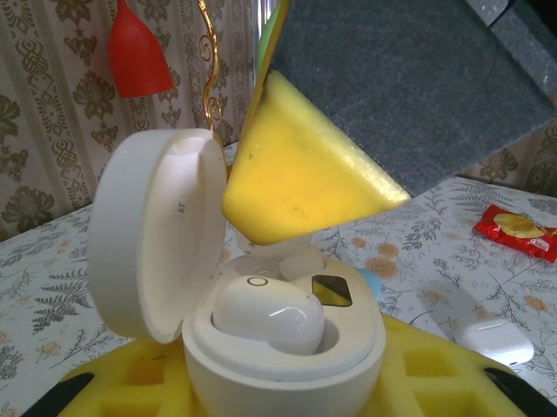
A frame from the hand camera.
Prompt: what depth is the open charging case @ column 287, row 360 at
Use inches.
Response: I'd say 2.0 in.

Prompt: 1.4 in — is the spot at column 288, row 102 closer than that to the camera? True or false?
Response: false

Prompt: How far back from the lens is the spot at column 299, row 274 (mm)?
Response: I'd say 83 mm.

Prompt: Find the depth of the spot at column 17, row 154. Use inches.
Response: The camera is 18.1 in from the spot at column 17, row 154.

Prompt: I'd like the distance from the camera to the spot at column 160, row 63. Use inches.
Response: Its depth is about 19.8 in.

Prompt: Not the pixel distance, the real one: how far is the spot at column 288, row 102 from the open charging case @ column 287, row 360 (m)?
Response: Roughly 0.041 m in a straight line.

